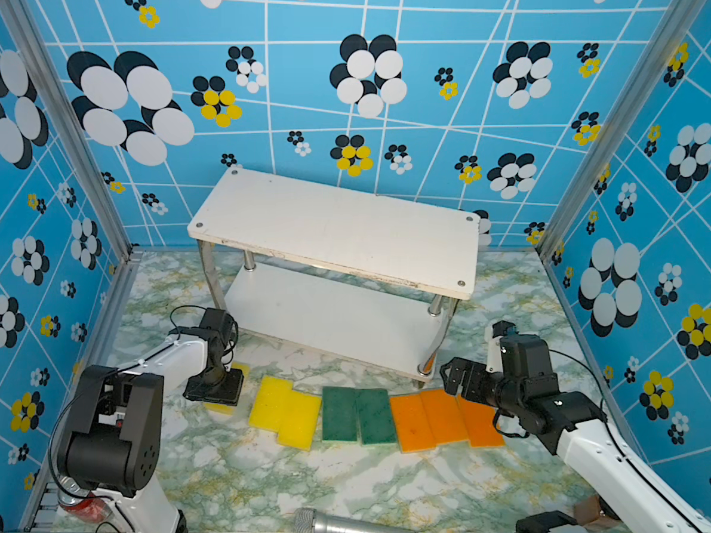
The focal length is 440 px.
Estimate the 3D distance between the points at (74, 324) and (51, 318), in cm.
9.8
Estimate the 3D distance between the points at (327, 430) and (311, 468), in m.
0.079
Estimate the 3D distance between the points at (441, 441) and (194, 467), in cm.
48.9
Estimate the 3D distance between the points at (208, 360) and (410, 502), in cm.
46.4
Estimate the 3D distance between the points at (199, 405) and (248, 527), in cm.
26.6
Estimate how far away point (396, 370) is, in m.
0.922
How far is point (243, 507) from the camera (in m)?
0.815
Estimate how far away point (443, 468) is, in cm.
85.8
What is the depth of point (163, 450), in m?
0.874
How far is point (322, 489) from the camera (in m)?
0.834
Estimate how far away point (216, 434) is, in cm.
90.4
